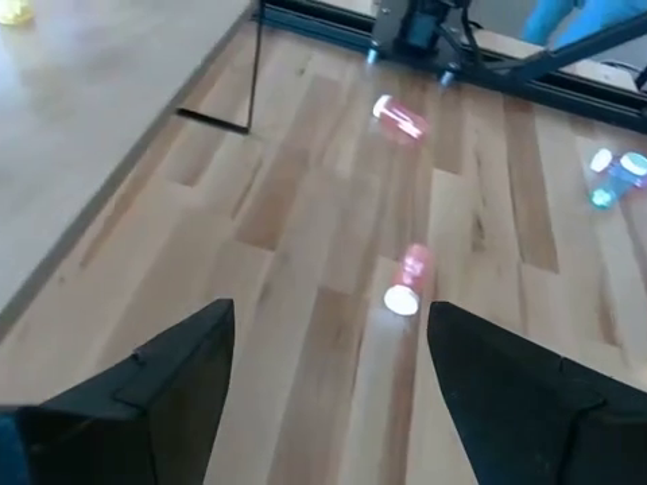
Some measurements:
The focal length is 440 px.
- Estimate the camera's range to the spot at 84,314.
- About 0.304 m.
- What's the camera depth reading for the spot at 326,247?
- It's roughly 0.387 m from the lens.
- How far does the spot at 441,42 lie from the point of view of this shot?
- It's about 0.599 m away.
